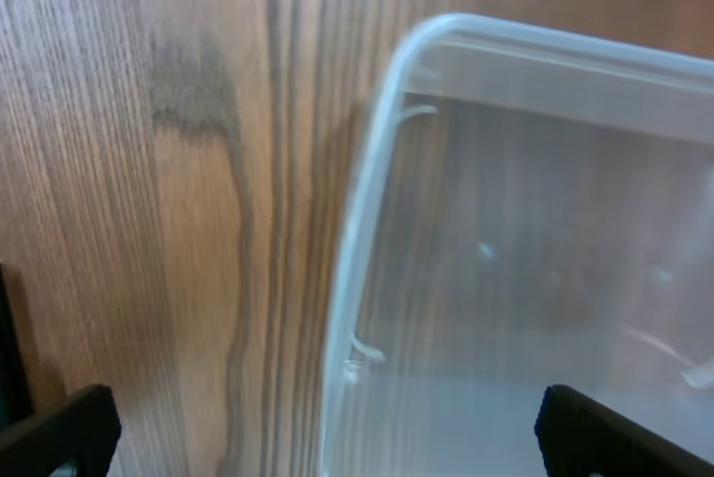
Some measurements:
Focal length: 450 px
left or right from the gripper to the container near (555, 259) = right
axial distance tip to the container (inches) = 6.5
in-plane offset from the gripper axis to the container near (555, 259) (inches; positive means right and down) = [5.3, 2.0]
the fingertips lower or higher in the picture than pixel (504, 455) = higher
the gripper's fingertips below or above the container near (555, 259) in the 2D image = below
